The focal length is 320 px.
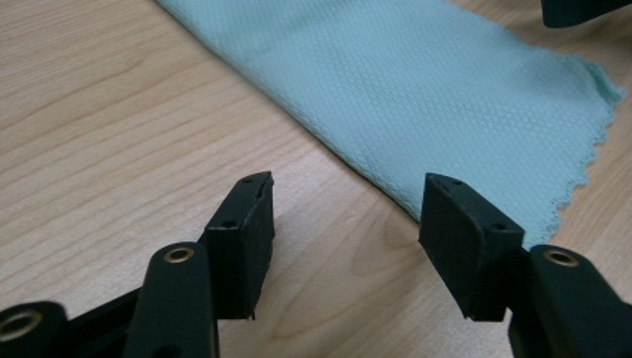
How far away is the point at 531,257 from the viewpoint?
6.1 cm

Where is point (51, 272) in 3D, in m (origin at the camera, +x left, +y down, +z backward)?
(0.082, 0.029, -0.099)

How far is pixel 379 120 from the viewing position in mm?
137

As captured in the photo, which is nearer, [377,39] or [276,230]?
[276,230]

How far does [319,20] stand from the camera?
0.540 feet

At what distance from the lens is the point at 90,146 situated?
0.12 metres

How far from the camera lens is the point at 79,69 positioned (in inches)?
5.54

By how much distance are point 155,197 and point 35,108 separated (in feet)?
0.22

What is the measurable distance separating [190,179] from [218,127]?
25 mm

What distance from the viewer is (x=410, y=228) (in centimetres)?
11.4

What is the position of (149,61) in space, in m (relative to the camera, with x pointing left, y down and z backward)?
(0.075, -0.053, -0.146)

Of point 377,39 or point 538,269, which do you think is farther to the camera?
point 377,39

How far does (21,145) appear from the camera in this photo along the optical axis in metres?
0.12

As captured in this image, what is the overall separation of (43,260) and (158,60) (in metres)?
0.09

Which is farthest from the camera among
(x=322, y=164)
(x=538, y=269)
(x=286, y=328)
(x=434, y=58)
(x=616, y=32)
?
(x=616, y=32)

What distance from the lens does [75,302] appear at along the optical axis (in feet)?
0.31

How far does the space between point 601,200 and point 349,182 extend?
0.10 meters
